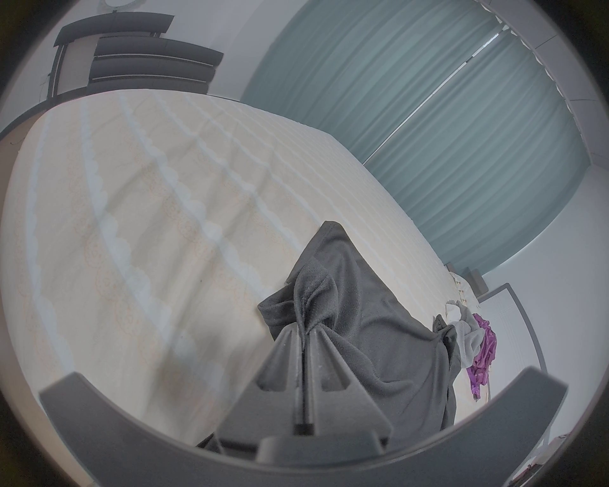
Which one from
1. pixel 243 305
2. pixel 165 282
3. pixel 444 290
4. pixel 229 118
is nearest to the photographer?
pixel 165 282

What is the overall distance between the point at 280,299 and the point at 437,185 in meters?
1.621

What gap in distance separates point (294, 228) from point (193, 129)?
0.233m

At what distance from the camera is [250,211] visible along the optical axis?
0.589 ft

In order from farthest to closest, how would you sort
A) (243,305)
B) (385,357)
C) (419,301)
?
1. (419,301)
2. (385,357)
3. (243,305)

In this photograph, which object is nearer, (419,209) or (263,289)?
(263,289)

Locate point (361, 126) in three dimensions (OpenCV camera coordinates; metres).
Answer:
(0.497, -1.024, 1.203)

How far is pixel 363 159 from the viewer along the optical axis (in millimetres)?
1331

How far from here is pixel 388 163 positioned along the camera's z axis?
1251 millimetres

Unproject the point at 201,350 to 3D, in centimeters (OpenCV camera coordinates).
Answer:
(-6.7, 6.9, 8.4)

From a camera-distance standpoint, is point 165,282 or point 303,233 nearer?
point 165,282

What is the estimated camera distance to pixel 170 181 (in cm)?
13.4

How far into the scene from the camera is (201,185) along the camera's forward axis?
15.6cm

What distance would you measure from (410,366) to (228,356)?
25.0 centimetres

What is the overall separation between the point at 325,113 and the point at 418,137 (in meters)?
0.846

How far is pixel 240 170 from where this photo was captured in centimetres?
21.0

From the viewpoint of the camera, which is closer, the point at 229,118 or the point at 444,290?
the point at 229,118

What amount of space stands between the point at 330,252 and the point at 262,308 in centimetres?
12.0

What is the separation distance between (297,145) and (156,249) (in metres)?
0.449

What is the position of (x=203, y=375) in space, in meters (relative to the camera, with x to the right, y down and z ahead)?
(-0.063, 0.083, 0.076)

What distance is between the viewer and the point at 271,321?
0.120 m

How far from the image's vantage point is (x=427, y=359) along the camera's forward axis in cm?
21.4

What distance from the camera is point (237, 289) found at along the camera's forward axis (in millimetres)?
124
